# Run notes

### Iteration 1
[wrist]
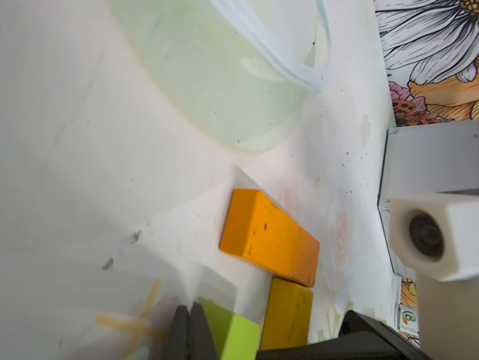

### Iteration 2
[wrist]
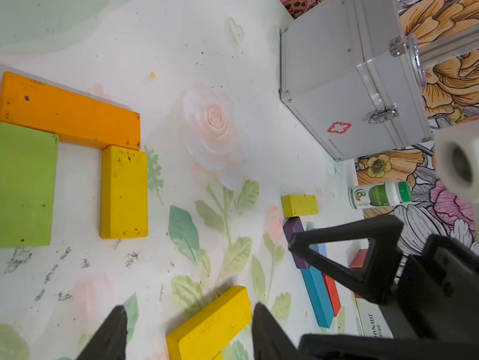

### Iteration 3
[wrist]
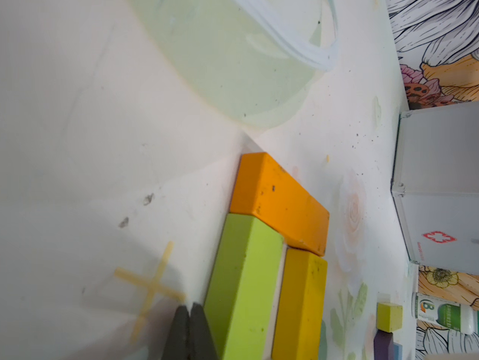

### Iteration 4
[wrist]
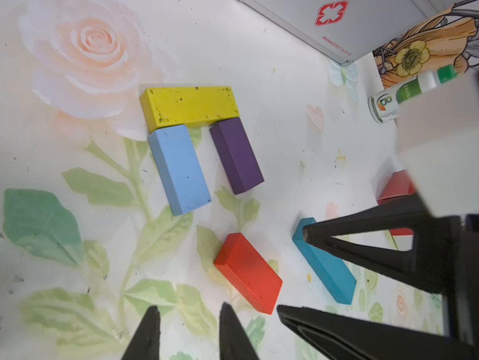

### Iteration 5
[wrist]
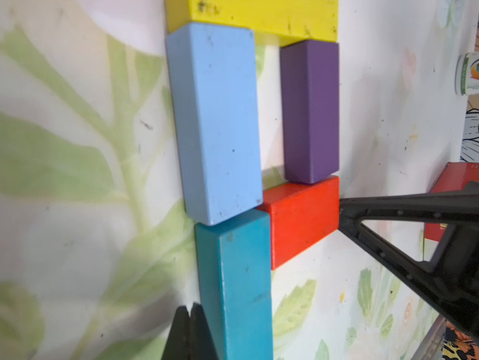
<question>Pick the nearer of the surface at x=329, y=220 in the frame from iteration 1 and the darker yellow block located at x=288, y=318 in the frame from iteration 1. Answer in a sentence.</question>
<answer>The darker yellow block located at x=288, y=318 in the frame from iteration 1 is closest.</answer>
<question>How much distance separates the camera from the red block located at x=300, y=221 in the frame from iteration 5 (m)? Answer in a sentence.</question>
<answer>It's roughly 0.13 m from the lens.</answer>
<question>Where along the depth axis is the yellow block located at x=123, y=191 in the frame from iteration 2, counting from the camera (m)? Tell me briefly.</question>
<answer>Estimated at 0.16 m.</answer>
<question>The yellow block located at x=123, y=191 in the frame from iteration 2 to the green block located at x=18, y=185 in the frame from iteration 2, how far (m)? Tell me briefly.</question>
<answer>Just about 0.06 m.</answer>
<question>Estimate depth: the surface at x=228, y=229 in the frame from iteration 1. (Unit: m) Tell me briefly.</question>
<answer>0.11 m or so.</answer>
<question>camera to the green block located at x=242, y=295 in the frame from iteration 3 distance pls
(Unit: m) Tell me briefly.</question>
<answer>Roughly 0.10 m from the viewpoint.</answer>
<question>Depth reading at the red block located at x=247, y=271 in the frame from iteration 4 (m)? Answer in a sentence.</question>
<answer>The camera is 0.21 m from the red block located at x=247, y=271 in the frame from iteration 4.</answer>
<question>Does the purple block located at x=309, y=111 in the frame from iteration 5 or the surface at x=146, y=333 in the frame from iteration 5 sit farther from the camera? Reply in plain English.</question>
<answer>Looks like the purple block located at x=309, y=111 in the frame from iteration 5.</answer>
